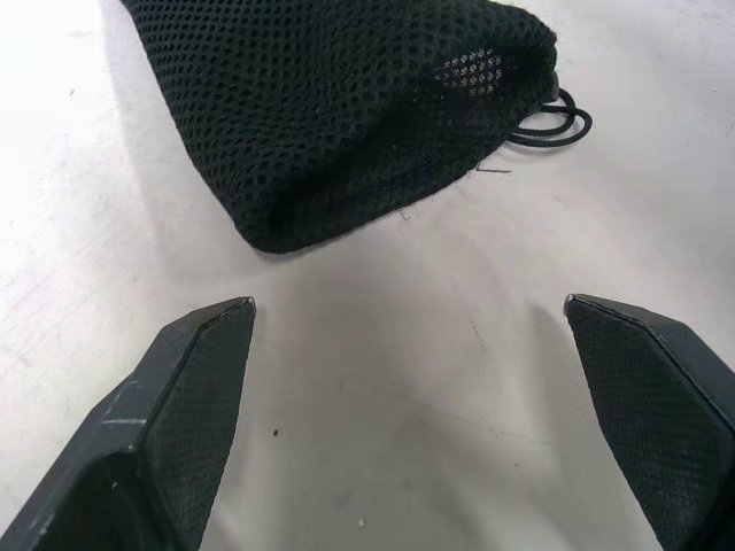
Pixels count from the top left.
Q: Point [74, 24] is how far from the camera (cm)? Digits only.
A: 15.6
Q: depth from camera for point [511, 233]
(in cm) Digits only.
A: 12.8
Q: i need the depth for point [265, 398]
(in cm) Digits only.
A: 10.3
